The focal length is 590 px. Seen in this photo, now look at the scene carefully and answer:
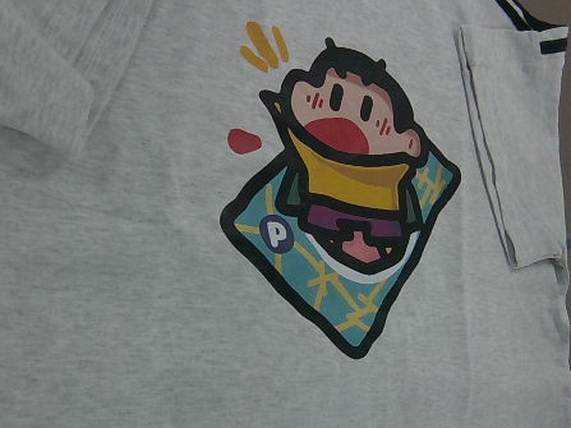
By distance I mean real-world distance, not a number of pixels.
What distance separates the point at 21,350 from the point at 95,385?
0.039 meters

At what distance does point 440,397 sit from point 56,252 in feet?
0.945

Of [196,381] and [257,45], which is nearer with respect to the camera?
[196,381]

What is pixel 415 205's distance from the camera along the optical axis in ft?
1.455

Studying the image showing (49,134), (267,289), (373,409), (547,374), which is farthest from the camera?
(547,374)

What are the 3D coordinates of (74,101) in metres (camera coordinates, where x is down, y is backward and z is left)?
(-0.055, -0.290, 0.102)

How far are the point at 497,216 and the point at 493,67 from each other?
133 mm

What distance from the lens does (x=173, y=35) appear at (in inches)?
13.42

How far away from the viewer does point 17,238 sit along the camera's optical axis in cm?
27.8

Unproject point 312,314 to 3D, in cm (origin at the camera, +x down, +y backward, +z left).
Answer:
(6.3, -37.3, -1.7)

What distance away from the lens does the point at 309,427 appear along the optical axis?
0.360 m

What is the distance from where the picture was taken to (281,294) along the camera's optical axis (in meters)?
0.361

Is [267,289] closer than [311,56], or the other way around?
[267,289]

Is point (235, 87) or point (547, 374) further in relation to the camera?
point (547, 374)

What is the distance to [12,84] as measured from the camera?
0.914 ft

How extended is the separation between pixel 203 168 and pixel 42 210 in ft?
0.300

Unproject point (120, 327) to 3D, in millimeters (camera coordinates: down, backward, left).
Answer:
(57, -300, 83)

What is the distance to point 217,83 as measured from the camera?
0.354 m

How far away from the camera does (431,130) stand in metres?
0.465

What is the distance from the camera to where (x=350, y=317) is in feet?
1.282

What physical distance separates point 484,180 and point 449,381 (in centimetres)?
16.9

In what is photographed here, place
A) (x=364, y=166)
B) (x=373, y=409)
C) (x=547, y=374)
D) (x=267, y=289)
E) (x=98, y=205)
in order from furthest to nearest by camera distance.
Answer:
1. (x=547, y=374)
2. (x=364, y=166)
3. (x=373, y=409)
4. (x=267, y=289)
5. (x=98, y=205)

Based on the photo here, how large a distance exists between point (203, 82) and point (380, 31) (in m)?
0.164
